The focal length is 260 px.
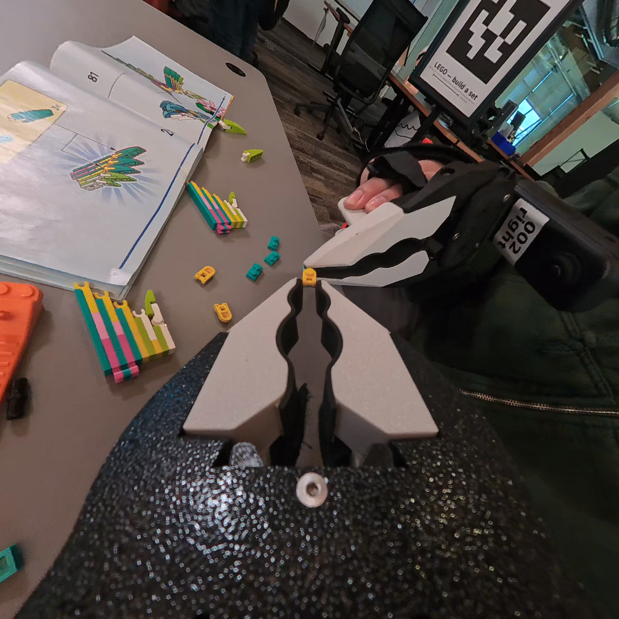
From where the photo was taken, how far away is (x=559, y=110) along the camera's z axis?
13.510ft

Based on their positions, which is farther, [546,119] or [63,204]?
[546,119]

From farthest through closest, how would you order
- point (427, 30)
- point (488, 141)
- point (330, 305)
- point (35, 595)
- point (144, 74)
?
point (427, 30), point (488, 141), point (144, 74), point (330, 305), point (35, 595)

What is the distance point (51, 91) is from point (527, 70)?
6.370 meters

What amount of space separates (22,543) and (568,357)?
34.7cm

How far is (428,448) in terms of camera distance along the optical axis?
6.1cm

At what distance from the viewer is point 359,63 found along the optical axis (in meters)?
2.224

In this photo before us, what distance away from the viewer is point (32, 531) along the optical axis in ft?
0.303

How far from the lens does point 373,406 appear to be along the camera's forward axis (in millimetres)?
70

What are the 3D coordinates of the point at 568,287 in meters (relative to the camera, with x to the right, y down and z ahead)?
(0.156, -0.013, 0.156)

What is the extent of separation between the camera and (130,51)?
30.9 cm

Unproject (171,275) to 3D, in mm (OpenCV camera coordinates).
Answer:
(-94, -23, 176)

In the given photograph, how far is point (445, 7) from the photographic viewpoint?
195.68 inches

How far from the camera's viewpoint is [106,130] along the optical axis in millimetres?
206

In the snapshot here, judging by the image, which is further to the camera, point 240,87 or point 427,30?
point 427,30

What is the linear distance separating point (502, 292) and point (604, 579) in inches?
8.95

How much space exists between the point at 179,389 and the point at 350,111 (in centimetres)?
423.0

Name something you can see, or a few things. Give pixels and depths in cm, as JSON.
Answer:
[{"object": "orange brick separator", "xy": [16, 331], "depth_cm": 11.5}, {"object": "grey table", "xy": [187, 254], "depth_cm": 19.1}, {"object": "open instruction booklet", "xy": [83, 187], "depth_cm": 17.6}]
